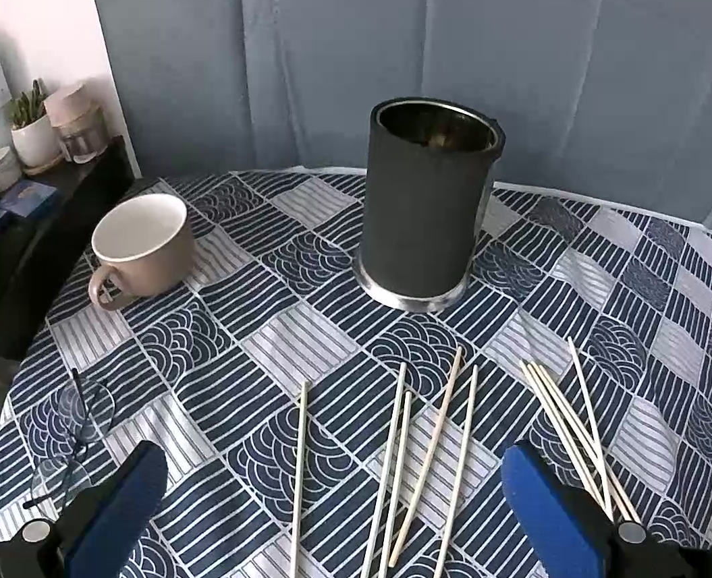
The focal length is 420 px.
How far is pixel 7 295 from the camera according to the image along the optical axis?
30.0cm

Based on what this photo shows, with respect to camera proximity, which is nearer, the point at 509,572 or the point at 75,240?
the point at 509,572

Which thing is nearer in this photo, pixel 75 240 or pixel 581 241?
pixel 75 240

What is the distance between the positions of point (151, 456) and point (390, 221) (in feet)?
0.89

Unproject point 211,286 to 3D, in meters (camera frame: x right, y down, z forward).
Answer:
(-0.141, -0.004, 0.393)

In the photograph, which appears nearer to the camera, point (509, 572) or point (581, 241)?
point (509, 572)

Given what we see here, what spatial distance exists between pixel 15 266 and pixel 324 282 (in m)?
0.33

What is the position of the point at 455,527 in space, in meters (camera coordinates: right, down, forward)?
(0.073, 0.166, 0.254)

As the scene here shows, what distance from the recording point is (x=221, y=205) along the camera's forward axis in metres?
0.48

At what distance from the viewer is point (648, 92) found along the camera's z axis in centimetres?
39.9

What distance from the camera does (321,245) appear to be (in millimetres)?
443

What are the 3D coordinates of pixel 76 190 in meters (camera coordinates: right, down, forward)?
(-0.325, -0.125, 0.403)

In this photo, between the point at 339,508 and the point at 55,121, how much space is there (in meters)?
0.53

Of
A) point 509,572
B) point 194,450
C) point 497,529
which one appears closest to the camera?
point 509,572

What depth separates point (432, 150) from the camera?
27.5 cm

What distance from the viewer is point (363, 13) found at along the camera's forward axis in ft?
1.25

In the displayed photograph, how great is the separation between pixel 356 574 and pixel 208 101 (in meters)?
0.52

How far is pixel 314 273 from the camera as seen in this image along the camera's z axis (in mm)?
415

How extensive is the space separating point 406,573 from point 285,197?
420 millimetres

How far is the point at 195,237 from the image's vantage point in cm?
44.7

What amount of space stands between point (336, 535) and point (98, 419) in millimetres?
217

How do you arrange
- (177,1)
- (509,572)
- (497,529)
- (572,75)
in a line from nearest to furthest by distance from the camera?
(509,572) < (497,529) < (177,1) < (572,75)

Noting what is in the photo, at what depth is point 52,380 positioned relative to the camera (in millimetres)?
307
